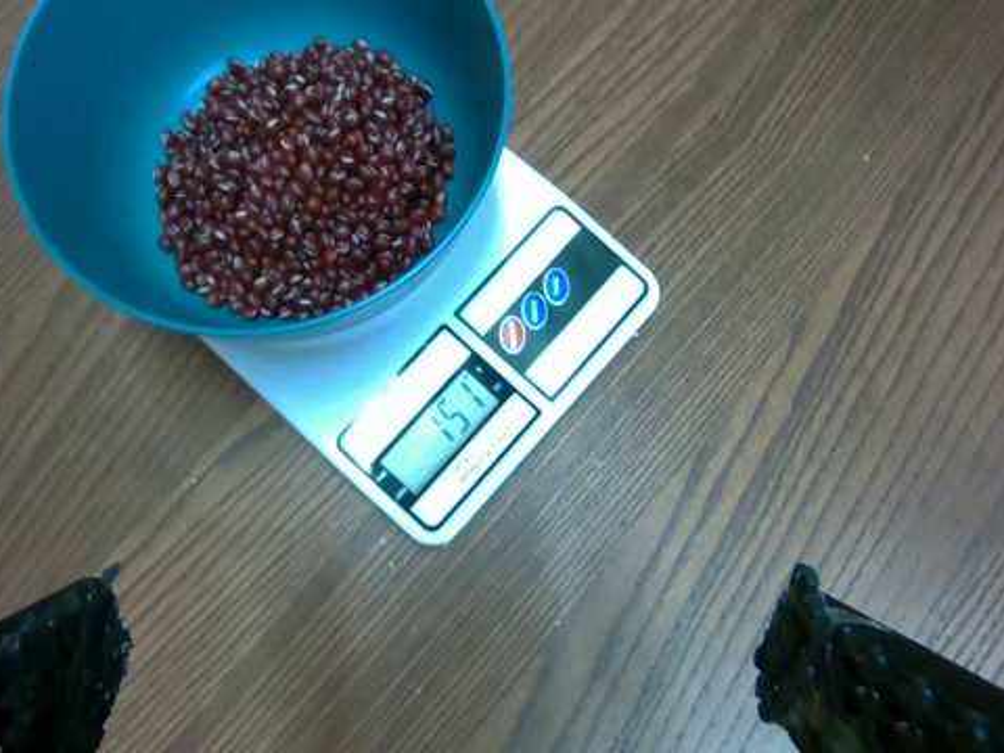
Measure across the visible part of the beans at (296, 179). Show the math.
Physical size: about 12.0 cm
Endpoints: (158, 189), (452, 168)
Apparent size = sqrt((452 - 158)^2 + (189 - 168)^2) = 295 px
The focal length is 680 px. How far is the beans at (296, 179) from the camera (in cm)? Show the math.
Distance = focal length * physical size / apparent size = 680 * 12.0 / 295 = 27.7 cm
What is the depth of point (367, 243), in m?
0.259
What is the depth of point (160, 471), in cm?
29.6
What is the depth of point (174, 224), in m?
0.270
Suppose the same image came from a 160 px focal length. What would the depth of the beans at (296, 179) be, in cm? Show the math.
Distance = focal length * physical size / apparent size = 160 * 12.0 / 295 = 6.5 cm
